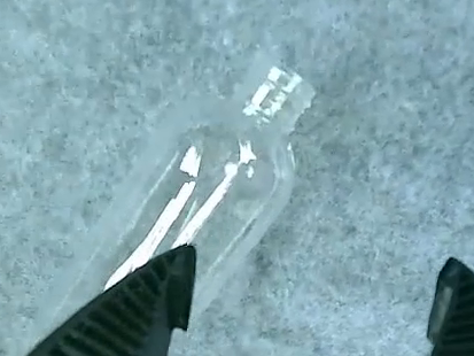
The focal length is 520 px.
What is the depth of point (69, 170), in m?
0.170
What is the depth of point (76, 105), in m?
0.162
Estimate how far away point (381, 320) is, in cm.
18.0
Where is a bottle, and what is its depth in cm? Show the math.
Position in the image: (209, 185)
Endpoints: (132, 168), (251, 249)
Size in the image = √((251 − 132)² + (249 − 168)²) = 144 px
True size ≈ 4.8 cm
Depth = focal length × true size ÷ size in the image = 520 × 4.8 ÷ 144 = 17.3 cm
